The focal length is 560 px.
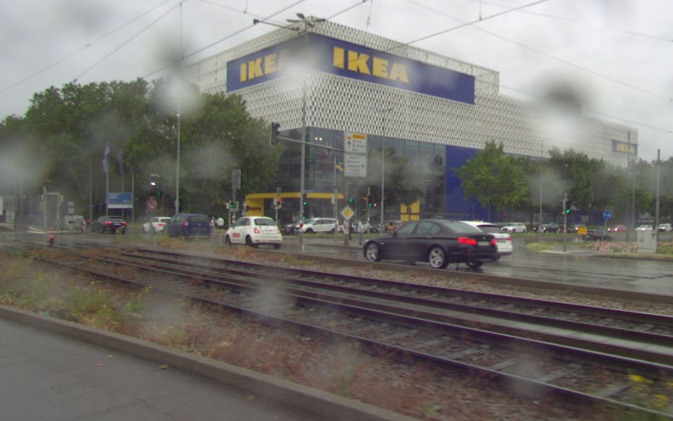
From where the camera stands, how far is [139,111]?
79947mm

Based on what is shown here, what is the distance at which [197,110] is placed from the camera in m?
72.9

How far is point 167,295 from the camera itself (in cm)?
1187

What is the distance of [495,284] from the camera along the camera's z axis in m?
12.9

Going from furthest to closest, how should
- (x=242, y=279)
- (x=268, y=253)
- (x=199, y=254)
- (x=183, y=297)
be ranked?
(x=199, y=254) → (x=268, y=253) → (x=242, y=279) → (x=183, y=297)

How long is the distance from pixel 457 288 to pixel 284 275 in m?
5.93

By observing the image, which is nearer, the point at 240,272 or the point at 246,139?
the point at 240,272

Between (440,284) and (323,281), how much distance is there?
131 inches

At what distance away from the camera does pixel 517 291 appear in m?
12.2

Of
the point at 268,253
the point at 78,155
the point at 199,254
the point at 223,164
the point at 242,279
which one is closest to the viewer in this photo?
the point at 242,279

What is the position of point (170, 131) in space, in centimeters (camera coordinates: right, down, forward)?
(-2252, -1053, 8020)

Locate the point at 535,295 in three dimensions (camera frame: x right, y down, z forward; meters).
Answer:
(4.26, 1.78, 11.68)

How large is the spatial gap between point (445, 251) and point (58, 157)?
7648 cm

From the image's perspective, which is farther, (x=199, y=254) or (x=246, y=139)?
(x=246, y=139)

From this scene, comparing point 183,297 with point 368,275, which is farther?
point 368,275

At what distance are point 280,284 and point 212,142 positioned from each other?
199 ft

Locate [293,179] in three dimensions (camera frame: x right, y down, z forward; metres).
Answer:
(-2.28, -1.66, 31.24)

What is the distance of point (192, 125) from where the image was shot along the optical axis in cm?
7005

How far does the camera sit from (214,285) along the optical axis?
46.3 ft

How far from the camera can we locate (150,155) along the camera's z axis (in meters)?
77.2

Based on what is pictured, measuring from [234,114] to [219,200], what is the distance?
10564 mm

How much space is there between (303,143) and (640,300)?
2863 centimetres

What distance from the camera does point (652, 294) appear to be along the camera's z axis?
32.7 feet
